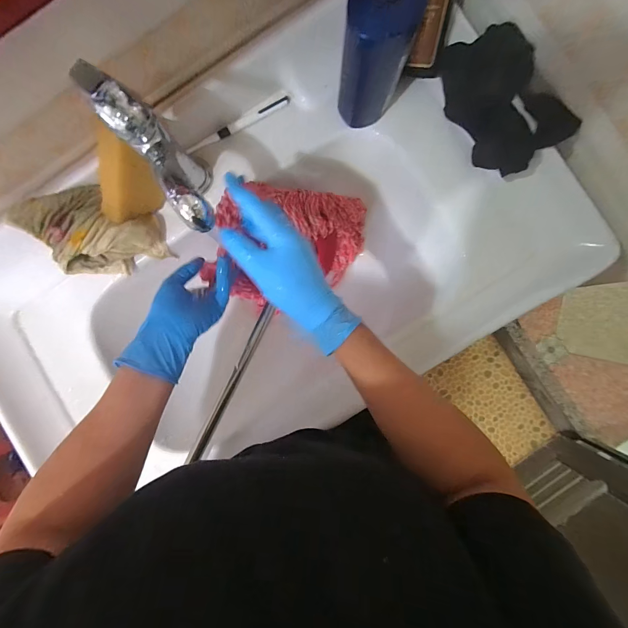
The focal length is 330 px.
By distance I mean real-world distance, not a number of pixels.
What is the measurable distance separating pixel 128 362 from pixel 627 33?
1.924 ft

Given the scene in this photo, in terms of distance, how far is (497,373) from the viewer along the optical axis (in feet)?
4.083

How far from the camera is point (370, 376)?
30.5 cm

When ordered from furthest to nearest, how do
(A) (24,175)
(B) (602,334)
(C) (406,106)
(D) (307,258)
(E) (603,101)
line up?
(B) (602,334) > (C) (406,106) > (A) (24,175) > (E) (603,101) > (D) (307,258)

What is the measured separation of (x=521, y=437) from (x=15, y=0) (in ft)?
5.012

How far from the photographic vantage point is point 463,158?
453 millimetres

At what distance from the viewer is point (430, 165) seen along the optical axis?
1.561ft

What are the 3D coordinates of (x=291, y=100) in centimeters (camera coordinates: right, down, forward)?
(-3.2, -30.8, 46.9)

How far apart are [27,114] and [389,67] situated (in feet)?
1.275

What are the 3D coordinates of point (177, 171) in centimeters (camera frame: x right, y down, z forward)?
(-13.7, -14.3, 32.7)

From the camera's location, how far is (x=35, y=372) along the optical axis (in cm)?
49.6

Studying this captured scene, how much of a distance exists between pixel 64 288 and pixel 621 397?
1669mm

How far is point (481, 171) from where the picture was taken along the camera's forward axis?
449mm

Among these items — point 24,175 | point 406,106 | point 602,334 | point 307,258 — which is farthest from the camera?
point 602,334

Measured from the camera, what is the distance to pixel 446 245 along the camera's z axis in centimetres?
48.1

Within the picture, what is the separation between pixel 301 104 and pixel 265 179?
0.391 ft

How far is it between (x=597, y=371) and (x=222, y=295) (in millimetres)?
1370

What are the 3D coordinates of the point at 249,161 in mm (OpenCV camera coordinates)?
(-94, -224, 478)

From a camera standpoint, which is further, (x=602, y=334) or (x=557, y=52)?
(x=602, y=334)

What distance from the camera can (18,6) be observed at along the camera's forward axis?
0.182 m

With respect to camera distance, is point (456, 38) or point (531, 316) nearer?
point (456, 38)

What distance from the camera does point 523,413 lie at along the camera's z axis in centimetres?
123.3

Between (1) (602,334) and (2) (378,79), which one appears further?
(1) (602,334)
